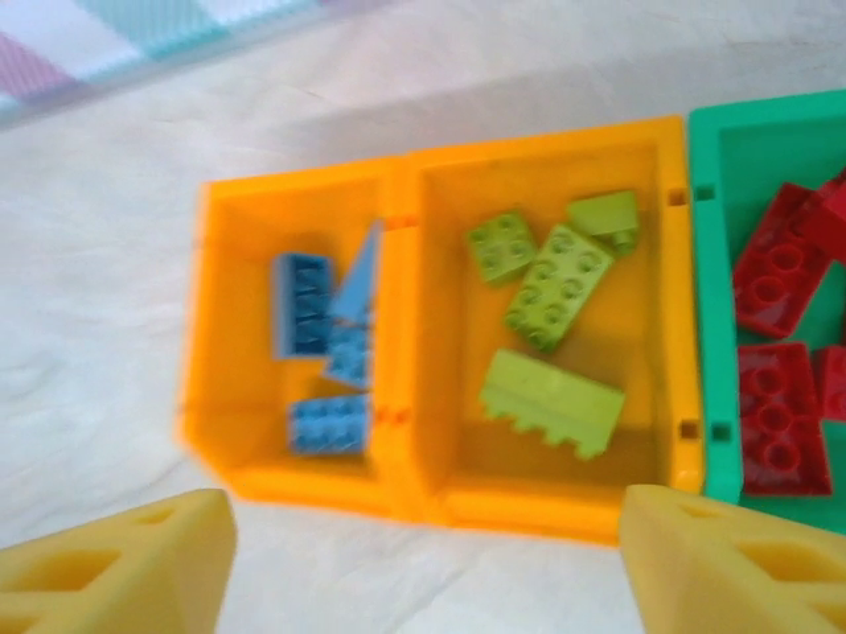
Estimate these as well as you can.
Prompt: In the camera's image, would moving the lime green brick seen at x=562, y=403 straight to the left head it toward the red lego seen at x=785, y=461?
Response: no

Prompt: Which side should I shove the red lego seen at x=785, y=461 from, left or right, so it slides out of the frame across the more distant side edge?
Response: right

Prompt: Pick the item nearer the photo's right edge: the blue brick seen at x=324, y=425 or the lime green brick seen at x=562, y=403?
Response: the lime green brick

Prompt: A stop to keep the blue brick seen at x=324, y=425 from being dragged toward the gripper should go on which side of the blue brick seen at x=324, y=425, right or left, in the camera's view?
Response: right

